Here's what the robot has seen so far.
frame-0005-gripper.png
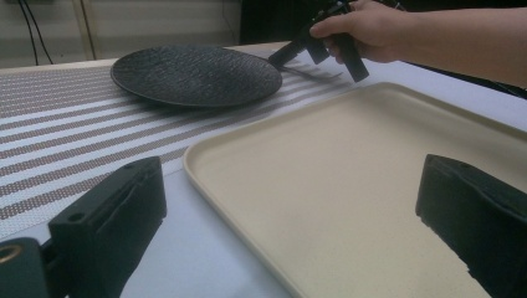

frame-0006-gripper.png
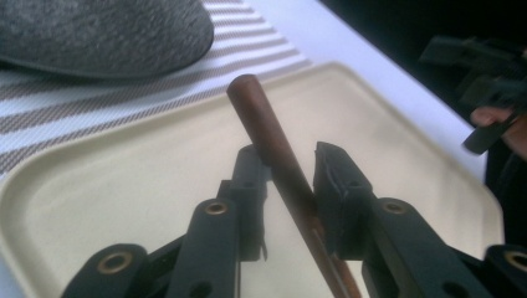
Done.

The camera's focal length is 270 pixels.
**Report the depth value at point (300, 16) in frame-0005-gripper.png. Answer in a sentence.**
Point (300, 16) in frame-0005-gripper.png lies at roughly 56.2 in from the camera.

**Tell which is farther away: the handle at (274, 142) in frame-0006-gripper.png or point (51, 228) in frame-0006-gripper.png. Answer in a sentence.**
For the handle at (274, 142) in frame-0006-gripper.png versus point (51, 228) in frame-0006-gripper.png, the deeper object is point (51, 228) in frame-0006-gripper.png.

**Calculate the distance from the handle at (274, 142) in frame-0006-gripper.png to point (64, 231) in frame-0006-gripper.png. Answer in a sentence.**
Taking depth into account, the handle at (274, 142) in frame-0006-gripper.png and point (64, 231) in frame-0006-gripper.png are 4.2 in apart.

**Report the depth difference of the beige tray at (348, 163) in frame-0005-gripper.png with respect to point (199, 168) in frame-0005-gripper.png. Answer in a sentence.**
Depth-wise, the beige tray at (348, 163) in frame-0005-gripper.png exceeds point (199, 168) in frame-0005-gripper.png by 1.3 in.

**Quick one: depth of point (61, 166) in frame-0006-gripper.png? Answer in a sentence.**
The distance from the camera to point (61, 166) in frame-0006-gripper.png is 5.3 in.

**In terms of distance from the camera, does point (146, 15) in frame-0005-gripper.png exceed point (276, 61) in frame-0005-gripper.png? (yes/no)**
Yes

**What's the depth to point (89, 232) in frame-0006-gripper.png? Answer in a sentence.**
Point (89, 232) in frame-0006-gripper.png is at a depth of 4.9 in.

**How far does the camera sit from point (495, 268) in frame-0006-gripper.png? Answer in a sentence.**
Along the camera's viewing axis, point (495, 268) in frame-0006-gripper.png is 2.2 in out.

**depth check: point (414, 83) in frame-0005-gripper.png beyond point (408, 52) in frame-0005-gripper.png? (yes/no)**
Yes

